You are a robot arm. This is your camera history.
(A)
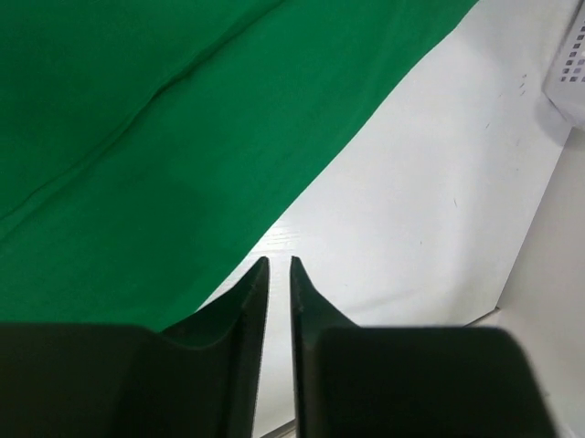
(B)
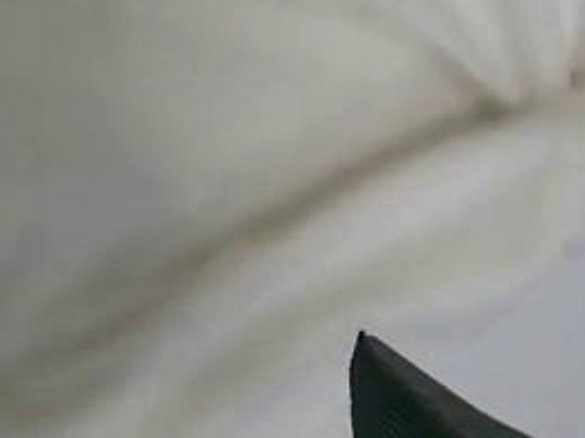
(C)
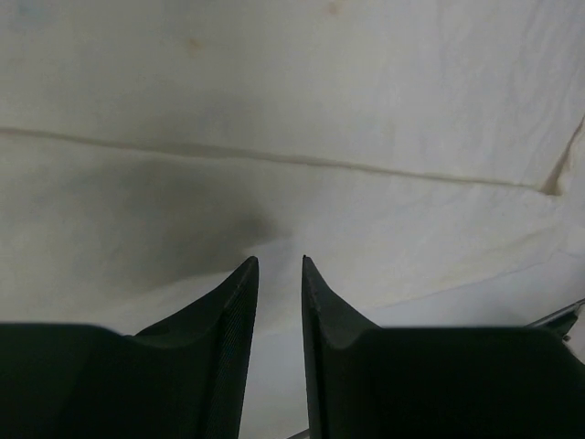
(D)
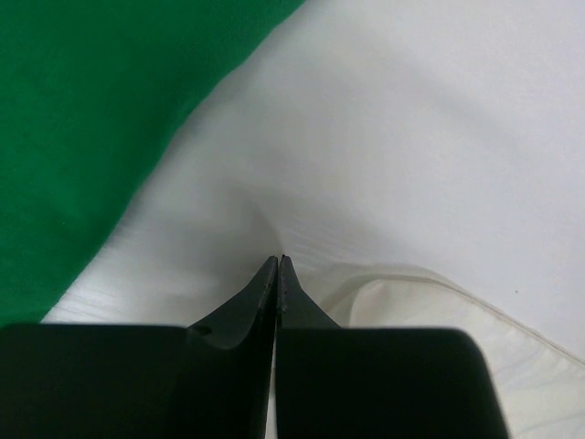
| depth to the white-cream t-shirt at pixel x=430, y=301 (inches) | 7.1 |
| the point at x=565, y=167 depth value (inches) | 7.2 |
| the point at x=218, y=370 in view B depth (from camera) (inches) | 10.1 |
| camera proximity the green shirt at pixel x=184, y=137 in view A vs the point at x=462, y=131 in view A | green shirt at pixel x=184, y=137 in view A |
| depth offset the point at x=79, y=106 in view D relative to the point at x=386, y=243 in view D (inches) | -2.5 |
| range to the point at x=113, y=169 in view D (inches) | 4.4 |
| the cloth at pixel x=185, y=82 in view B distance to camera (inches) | 8.4 |
